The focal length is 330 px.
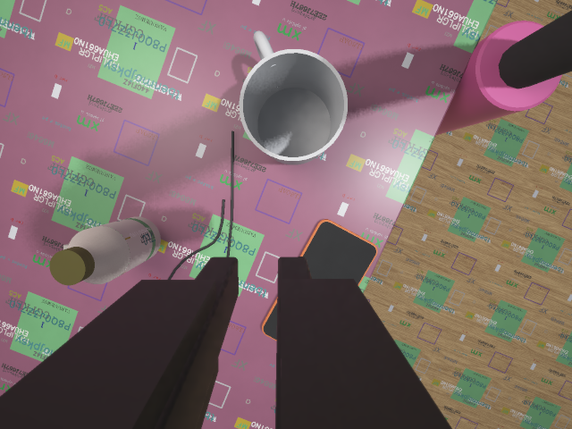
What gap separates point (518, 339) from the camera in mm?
1087

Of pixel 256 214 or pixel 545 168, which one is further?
pixel 545 168

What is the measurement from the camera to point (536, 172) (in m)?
1.02

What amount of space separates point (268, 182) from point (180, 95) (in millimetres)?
140

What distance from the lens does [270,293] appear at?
15.72 inches

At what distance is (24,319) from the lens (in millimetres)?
413

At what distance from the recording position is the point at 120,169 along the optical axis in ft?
1.27

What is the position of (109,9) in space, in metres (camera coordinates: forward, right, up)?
(0.366, -0.195, 0.226)

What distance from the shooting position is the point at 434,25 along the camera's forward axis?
0.36m

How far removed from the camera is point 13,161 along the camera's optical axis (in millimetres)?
390

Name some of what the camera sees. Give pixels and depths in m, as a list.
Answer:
- bottle [105,251]: 0.296 m
- mug [292,104]: 0.369 m

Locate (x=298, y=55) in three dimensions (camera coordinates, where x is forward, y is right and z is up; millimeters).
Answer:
(269, 11, 129)

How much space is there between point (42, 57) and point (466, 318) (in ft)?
4.05

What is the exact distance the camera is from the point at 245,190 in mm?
386

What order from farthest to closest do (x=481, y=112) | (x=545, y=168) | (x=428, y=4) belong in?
(x=545, y=168)
(x=481, y=112)
(x=428, y=4)

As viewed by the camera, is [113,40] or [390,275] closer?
[113,40]

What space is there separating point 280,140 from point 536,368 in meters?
1.25

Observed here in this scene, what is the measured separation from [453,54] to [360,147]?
13.9 centimetres
